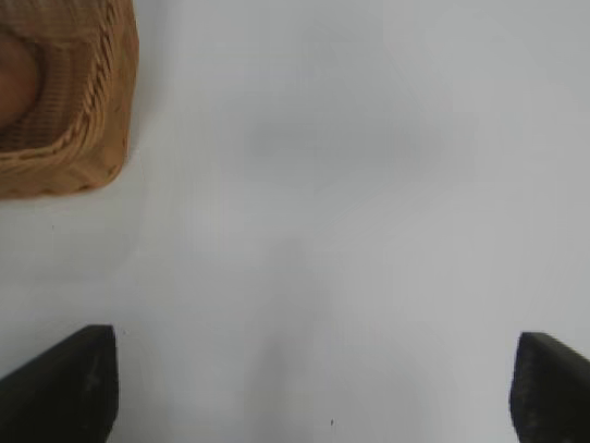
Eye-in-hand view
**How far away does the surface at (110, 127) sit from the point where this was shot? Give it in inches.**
About 14 inches.

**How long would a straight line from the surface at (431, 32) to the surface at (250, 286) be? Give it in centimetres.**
Looks like 25 centimetres.

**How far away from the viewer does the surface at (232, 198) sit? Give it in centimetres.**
I'd estimate 38 centimetres.

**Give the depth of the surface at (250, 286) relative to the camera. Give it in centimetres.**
About 36 centimetres.

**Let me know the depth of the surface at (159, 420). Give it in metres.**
0.33 metres, roughly.

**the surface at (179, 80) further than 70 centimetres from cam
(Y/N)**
N

